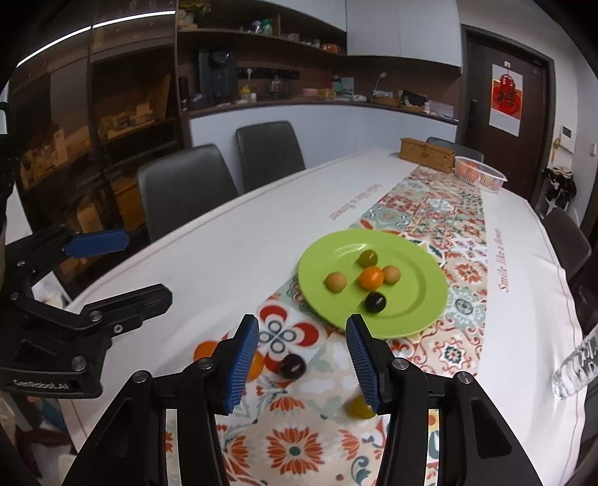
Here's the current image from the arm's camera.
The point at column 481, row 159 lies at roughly 0.885 m from the camera.
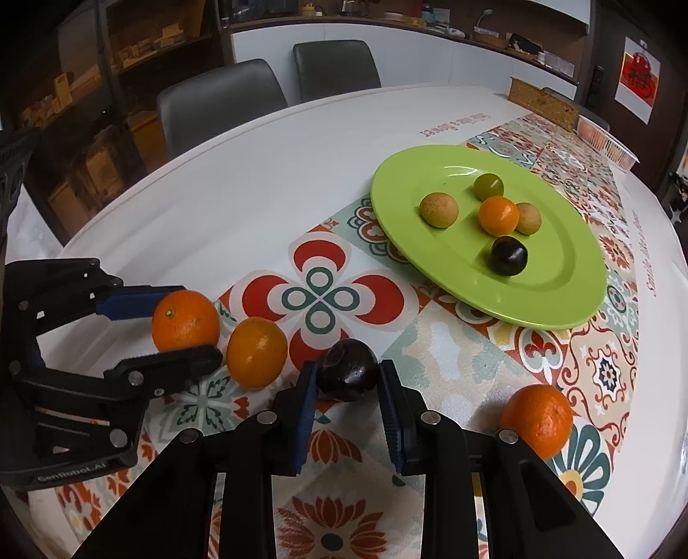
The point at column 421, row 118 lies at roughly 0.351 m from the camera.
